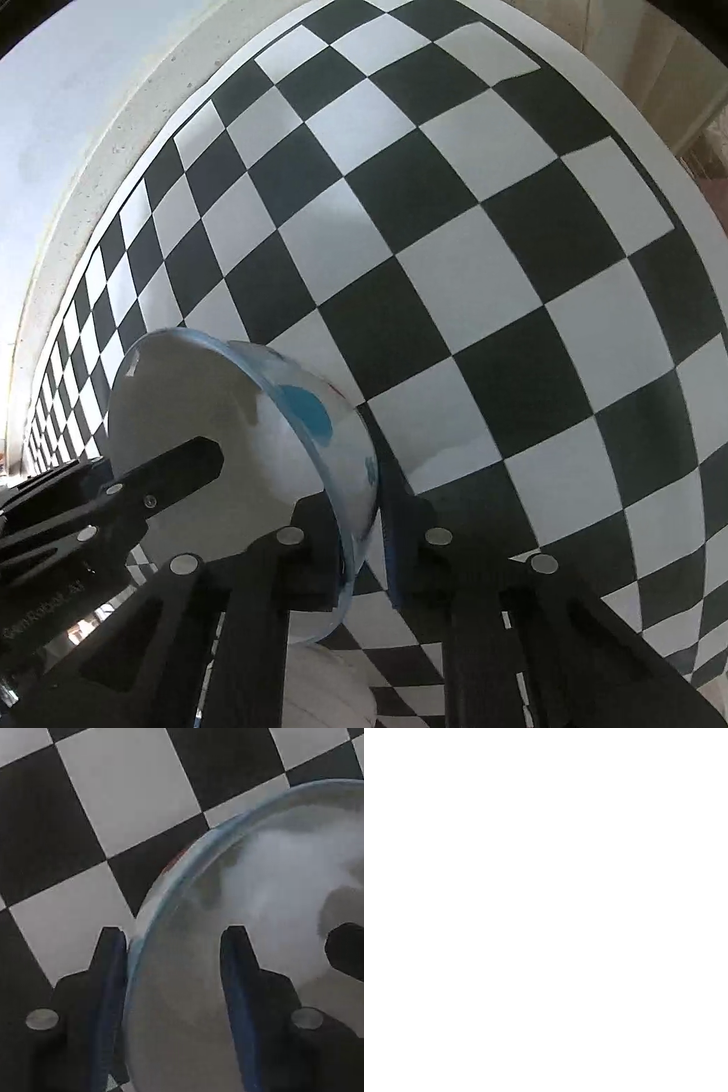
**Question:** What's the range from the camera to the spot at pixel [67, 1057], in meters? A rough figure will do. Leave out the unit.
**Answer:** 0.08

**Question:** What's the range from the camera to the spot at pixel [112, 879], in meters? A rough figure will do. Leave out the unit.
**Answer:** 0.15

**Question:** What's the range from the camera to the spot at pixel [149, 850], in meters? A rough figure will do. Leave out the unit.
**Answer:** 0.15

**Question:** What's the range from the camera to the spot at pixel [203, 776], in meters? A rough figure will do. Leave out the unit.
**Answer:** 0.15

**Question:** What's the range from the camera to the spot at pixel [38, 1031], in meters? A rough figure will do. Leave out the unit.
**Answer:** 0.08

